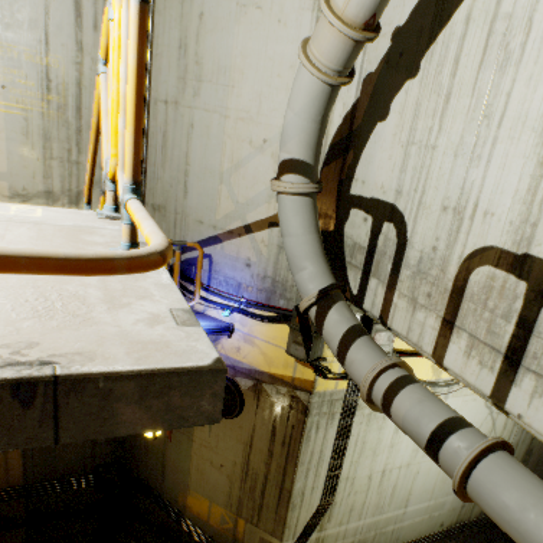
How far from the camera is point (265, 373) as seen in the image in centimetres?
789

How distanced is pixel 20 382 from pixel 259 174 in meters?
6.29

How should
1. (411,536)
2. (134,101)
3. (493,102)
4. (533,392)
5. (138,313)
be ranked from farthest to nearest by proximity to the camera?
(411,536), (493,102), (533,392), (134,101), (138,313)

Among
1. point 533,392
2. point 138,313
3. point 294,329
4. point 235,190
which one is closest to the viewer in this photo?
point 138,313

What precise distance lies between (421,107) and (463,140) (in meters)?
0.83

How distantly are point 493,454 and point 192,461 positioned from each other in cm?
713

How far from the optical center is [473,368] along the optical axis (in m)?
4.21

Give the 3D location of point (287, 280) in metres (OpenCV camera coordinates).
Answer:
(0.29, 0.17, 7.36)

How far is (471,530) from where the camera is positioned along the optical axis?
10920mm

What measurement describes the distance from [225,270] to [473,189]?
461cm

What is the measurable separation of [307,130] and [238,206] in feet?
8.34

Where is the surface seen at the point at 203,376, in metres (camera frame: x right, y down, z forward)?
(-0.22, 0.36, 1.54)

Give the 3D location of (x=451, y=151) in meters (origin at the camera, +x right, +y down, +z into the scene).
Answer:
(1.86, -1.20, 4.68)

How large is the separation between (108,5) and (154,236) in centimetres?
206

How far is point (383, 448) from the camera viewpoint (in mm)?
8532

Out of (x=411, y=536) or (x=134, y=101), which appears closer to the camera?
(x=134, y=101)

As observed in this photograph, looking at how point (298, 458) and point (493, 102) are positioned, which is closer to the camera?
point (493, 102)

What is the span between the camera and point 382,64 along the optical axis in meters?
5.87

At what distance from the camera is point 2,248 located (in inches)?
54.6

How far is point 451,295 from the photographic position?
179 inches

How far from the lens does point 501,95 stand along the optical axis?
4.13 metres

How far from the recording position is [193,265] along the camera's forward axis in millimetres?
8386

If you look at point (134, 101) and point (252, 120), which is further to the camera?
point (252, 120)
